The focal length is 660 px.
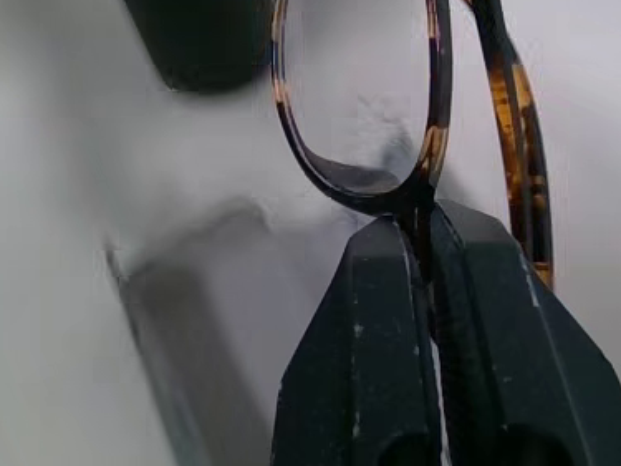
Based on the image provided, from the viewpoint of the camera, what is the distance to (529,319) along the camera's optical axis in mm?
66

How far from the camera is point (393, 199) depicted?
0.322 ft

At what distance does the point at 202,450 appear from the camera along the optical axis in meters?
0.215

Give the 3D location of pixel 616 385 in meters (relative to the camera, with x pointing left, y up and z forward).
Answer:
(-0.030, -0.015, 0.063)

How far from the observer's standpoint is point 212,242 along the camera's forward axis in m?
0.257

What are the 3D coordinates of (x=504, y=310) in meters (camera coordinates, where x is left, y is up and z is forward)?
(-0.020, -0.008, 0.067)

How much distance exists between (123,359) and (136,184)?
77 mm

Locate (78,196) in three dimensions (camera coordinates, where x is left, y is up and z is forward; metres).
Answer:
(0.095, 0.015, 0.276)

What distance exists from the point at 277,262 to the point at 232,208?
0.106 ft

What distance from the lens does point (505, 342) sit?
6.4cm

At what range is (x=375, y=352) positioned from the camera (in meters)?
0.065

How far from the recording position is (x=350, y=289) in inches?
2.91

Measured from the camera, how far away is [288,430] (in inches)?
2.45

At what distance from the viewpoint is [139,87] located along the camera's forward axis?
1.008 ft

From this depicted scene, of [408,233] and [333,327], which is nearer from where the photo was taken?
[333,327]

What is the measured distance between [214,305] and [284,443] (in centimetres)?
18.4

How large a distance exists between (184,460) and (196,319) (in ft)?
0.160

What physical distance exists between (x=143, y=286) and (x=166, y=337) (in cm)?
2.4
